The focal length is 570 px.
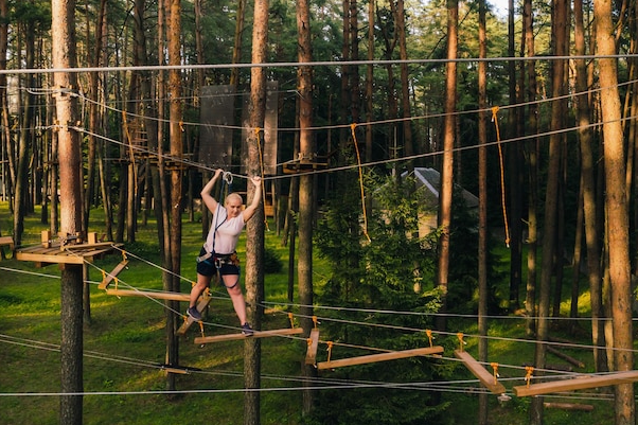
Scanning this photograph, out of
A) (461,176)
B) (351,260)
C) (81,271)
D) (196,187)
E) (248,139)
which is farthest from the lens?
(196,187)

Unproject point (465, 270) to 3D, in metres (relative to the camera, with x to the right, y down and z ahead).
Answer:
(5.16, 2.05, 20.06)

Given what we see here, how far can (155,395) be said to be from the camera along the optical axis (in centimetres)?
1505

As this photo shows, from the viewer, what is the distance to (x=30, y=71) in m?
5.22

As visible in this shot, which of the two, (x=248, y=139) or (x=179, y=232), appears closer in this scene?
(x=248, y=139)

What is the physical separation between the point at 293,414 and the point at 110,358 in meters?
5.61

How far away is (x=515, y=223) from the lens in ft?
65.6

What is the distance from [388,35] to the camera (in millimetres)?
29438

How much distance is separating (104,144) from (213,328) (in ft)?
71.2

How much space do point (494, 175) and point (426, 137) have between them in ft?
71.0

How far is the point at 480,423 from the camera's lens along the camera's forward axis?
1318cm

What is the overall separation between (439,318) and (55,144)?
2082 centimetres

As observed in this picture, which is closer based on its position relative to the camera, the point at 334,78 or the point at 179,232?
the point at 179,232

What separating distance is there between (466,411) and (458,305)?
18.0 ft

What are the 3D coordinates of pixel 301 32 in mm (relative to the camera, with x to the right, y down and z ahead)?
(-391, -4024, 12693)

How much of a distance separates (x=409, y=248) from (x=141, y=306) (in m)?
11.8

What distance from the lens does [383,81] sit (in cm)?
3373

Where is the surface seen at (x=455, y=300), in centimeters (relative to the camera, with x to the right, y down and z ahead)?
(478, 309, 2006)

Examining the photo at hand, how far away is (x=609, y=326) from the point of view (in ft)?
43.1

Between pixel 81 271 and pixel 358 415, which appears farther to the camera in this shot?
pixel 358 415

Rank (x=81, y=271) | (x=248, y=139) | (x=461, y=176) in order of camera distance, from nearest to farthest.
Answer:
1. (x=81, y=271)
2. (x=248, y=139)
3. (x=461, y=176)

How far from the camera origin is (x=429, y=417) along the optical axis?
1270cm

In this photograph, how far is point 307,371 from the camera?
13.3m
